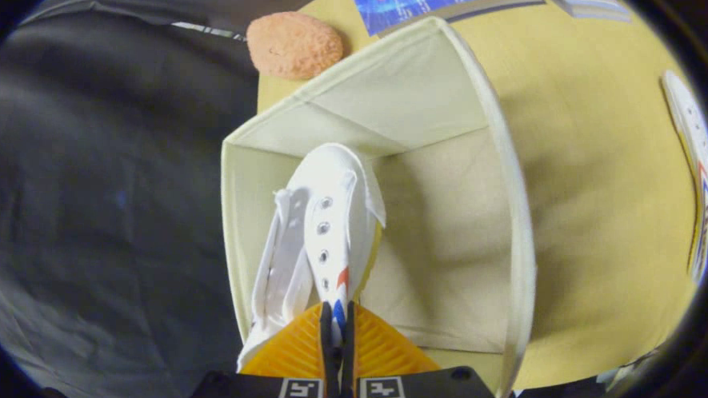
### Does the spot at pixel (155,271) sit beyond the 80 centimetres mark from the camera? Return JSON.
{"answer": false}

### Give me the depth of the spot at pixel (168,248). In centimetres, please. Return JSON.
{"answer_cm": 44.2}

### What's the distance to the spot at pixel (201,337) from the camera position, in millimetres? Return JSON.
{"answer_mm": 445}

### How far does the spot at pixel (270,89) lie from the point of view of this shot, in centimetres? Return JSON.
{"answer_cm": 46.9}

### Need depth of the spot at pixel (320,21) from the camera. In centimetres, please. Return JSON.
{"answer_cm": 29.9}

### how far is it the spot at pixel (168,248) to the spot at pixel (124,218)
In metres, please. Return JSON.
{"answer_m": 0.125}

